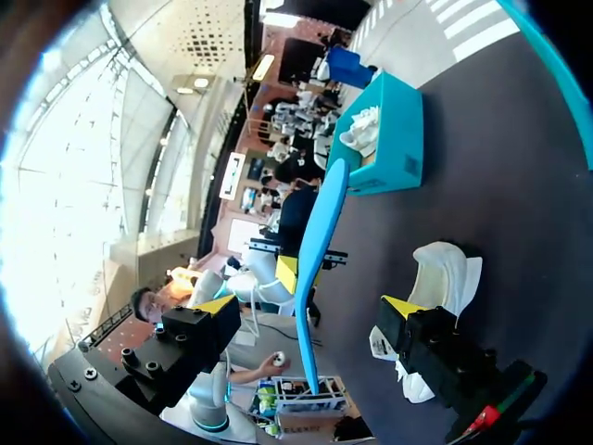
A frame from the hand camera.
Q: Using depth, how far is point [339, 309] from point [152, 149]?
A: Roughly 613.1 cm.
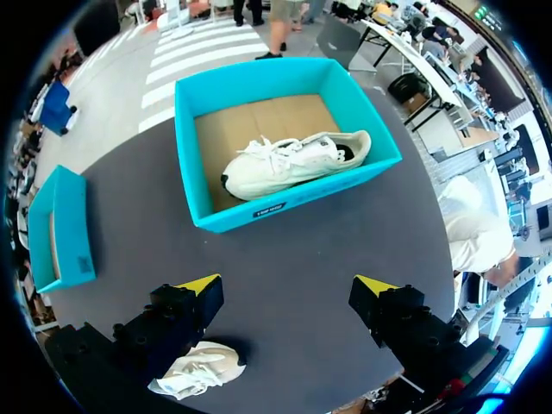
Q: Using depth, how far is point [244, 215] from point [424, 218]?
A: Roughly 52.7 cm.
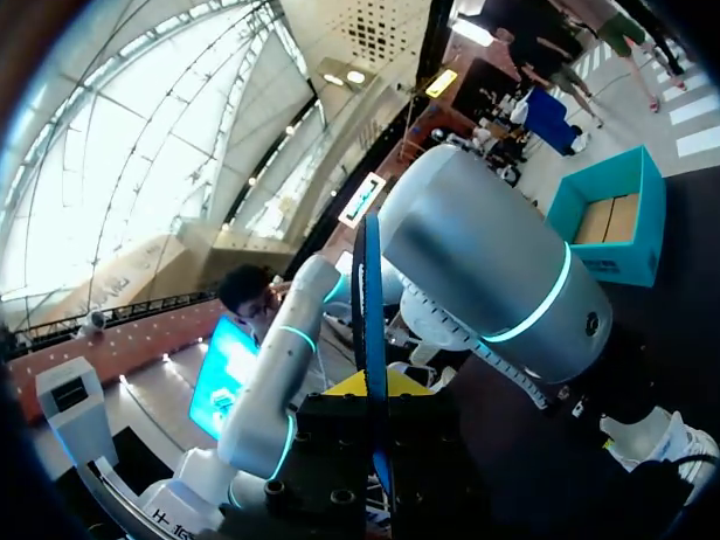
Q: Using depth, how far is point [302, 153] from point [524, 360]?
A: Roughly 666.7 cm.
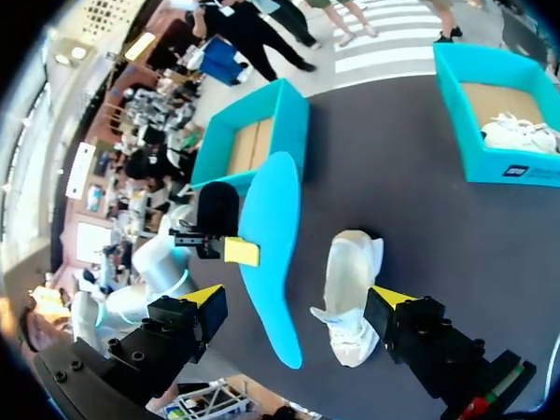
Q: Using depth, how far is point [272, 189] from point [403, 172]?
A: Roughly 32.6 cm.
